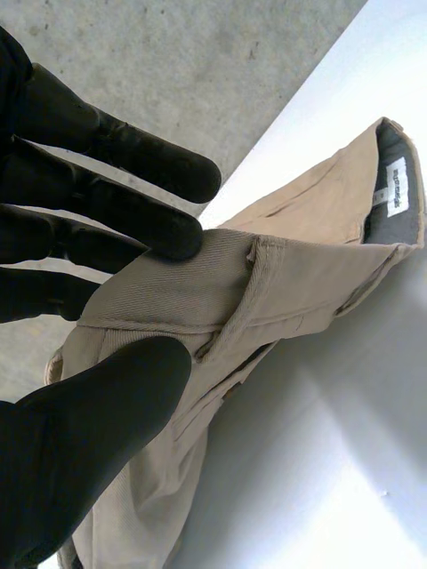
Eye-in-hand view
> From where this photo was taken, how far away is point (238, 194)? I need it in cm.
62.3cm
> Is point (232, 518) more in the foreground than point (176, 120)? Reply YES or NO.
YES
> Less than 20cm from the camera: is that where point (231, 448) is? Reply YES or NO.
NO
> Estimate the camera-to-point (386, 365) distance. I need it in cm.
23.1cm
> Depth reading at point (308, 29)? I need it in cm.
61.7cm
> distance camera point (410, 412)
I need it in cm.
20.5cm
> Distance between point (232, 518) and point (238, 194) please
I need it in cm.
49.7cm
